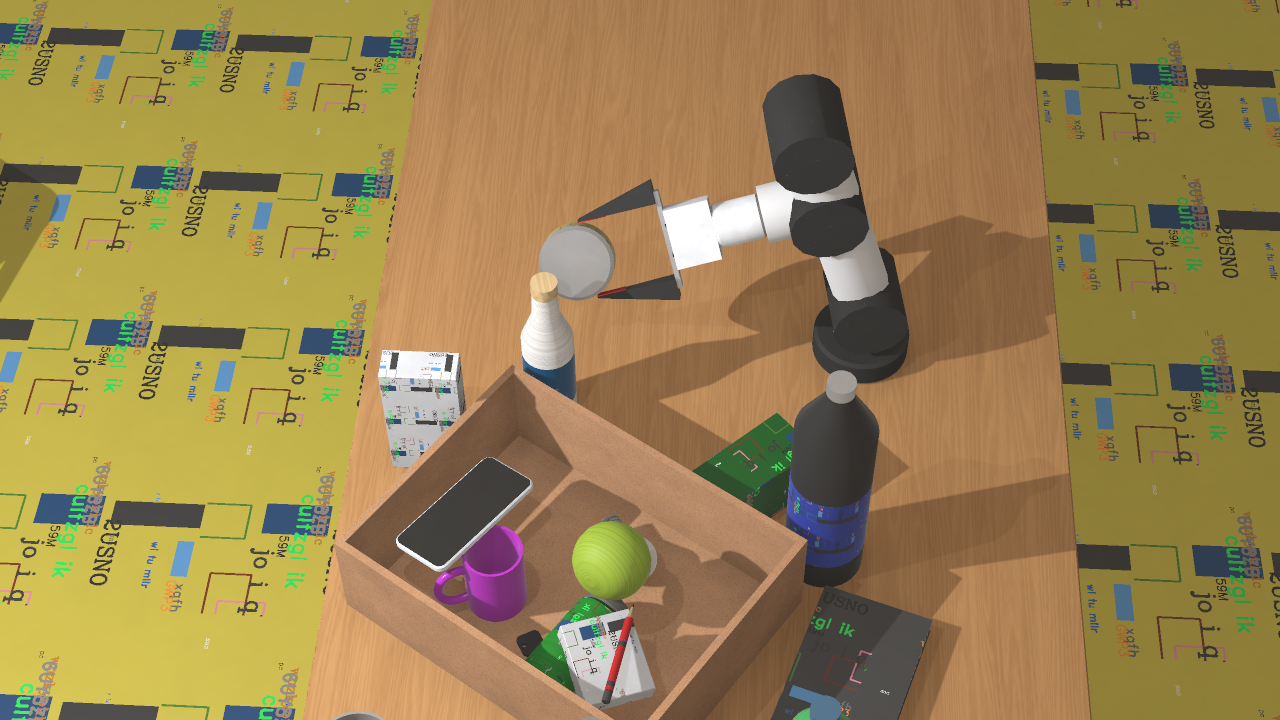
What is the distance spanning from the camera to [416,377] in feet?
7.478

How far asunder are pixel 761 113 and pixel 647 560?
0.806 metres

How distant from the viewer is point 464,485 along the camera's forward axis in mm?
2280

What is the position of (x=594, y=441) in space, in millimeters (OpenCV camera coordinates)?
(-51, 91, 2331)

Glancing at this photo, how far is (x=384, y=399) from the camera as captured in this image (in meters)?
2.312

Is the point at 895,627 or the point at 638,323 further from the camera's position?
the point at 638,323

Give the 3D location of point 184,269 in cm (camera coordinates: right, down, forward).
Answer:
(-78.8, -15.6, 360.8)

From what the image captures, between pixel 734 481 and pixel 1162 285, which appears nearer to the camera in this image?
pixel 734 481

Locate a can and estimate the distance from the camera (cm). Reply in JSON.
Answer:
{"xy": [578, 260], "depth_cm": 233.4}

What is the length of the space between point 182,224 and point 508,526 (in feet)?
5.035

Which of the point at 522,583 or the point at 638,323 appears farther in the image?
the point at 638,323

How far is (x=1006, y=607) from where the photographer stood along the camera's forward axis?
2.288m

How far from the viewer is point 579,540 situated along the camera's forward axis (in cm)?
219.7

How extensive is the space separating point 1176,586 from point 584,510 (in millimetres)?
1220

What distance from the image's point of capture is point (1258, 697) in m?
3.069

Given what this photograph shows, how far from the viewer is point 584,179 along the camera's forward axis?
2698mm

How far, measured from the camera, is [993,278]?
2587 mm

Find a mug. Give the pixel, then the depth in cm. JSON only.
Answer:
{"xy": [490, 576], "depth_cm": 220.6}

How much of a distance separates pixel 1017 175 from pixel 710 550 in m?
0.712
